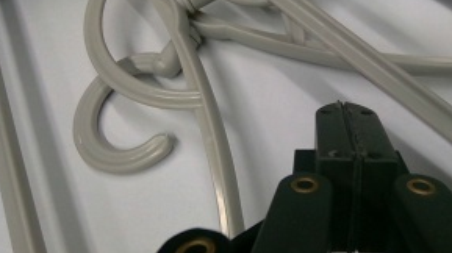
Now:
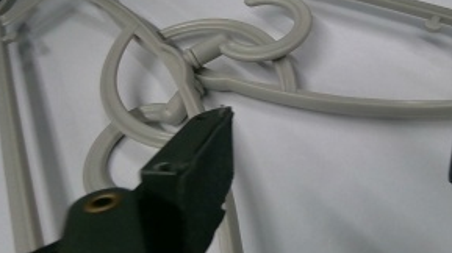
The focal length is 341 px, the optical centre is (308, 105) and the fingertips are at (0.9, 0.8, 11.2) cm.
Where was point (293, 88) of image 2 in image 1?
[301, 38]
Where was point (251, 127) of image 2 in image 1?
[254, 82]
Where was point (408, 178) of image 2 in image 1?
[429, 145]
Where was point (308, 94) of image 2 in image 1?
[319, 47]
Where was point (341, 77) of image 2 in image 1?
[357, 26]
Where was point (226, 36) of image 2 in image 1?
out of view
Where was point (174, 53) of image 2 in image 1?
out of view
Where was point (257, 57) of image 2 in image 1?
[260, 1]
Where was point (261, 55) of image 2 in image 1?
out of view
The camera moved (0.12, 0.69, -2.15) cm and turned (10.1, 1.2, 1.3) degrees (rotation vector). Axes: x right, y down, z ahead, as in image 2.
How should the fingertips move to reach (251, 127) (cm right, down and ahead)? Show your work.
Same point in image 1: (254, 82)
Lens distortion: small
Without the rotation = (254, 82) rotated by (-10.1, -1.2, -1.3) degrees = (247, 144)
Shift in y = 144 - 127 = 17 px
Pixels from centre = 144 - 105 = 39 px
Depth = (focal length * move down - pixels from centre * move ahead) / shift = (341 * 0.69 - 39 * (-2.15)) / 17 = (235.29 - (-83.85)) / 17 = 319.14 / 17 = 18.8 cm
Right of the camera = (x - centre x) * depth / focal length = (251 - 308) * 18.8 / 341 = -3.1 cm
Down from the camera = (y - centre y) * depth / focal length = (127 - 105) * 18.8 / 341 = 1.2 cm
Offset = (right, down, depth) - fingertips = (-3.1, 1.2, 18.8) - (0.9, 0.8, 11.2) = (-4.0, 0.4, 7.6) cm
Between the fingers? no
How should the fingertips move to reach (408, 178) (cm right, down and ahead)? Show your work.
Same point in image 1: (429, 145)
Lens distortion: small
Without the rotation = (429, 145) rotated by (-10.1, -1.2, -1.3) degrees = (427, 205)
Shift in y = 205 - 178 = 27 px
Pixels from centre = 205 - 105 = 100 px
Depth = (focal length * move down - pixels from centre * move ahead) / shift = (341 * 0.69 - 100 * (-2.15)) / 27 = (235.29 - (-215)) / 27 = 450.29 / 27 = 16.7 cm
Right of the camera = (x - centre x) * depth / focal length = (408 - 308) * 16.7 / 341 = 4.9 cm
Down from the camera = (y - centre y) * depth / focal length = (178 - 105) * 16.7 / 341 = 3.6 cm
Offset = (right, down, depth) - fingertips = (4.9, 3.6, 16.7) - (0.9, 0.8, 11.2) = (4.0, 2.8, 5.5) cm
Between the fingers? no
